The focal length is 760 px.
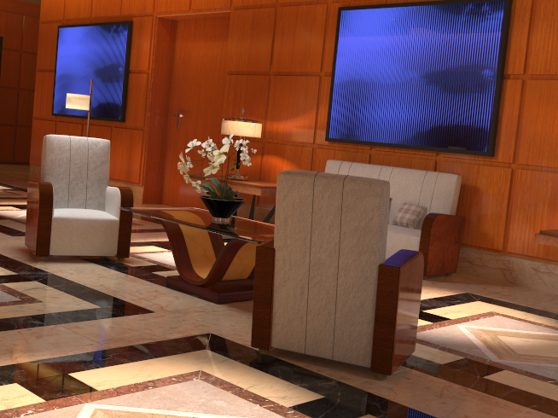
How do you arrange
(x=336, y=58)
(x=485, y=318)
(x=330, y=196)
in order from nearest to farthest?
(x=330, y=196)
(x=485, y=318)
(x=336, y=58)

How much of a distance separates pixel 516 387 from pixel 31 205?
155 inches

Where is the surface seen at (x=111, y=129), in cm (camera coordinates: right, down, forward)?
(-250, -119, 1122)

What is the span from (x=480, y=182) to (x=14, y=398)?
5.12 metres

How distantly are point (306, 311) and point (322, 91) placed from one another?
4995mm

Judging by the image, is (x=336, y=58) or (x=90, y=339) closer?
(x=90, y=339)

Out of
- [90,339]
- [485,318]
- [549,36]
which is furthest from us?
[549,36]

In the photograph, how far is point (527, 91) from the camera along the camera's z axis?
674cm

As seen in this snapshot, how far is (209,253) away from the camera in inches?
217

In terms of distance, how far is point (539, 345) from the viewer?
4675mm

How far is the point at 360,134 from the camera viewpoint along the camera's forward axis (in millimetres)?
7954

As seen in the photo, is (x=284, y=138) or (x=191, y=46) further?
(x=191, y=46)

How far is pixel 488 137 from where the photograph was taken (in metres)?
6.94

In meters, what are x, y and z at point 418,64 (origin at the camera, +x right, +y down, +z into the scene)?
(1.38, -1.43, 7.46)

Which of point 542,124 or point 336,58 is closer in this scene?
point 542,124

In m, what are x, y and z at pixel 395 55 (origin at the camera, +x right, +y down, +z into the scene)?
(1.18, -1.56, 7.64)

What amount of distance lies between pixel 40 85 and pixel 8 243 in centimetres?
685

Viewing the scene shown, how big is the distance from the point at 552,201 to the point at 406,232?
1278 millimetres

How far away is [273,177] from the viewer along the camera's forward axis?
8.90m

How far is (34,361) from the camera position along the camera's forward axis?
3428 millimetres

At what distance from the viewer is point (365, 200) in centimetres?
350

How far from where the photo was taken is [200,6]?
979 centimetres

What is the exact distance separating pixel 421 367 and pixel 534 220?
3225 millimetres
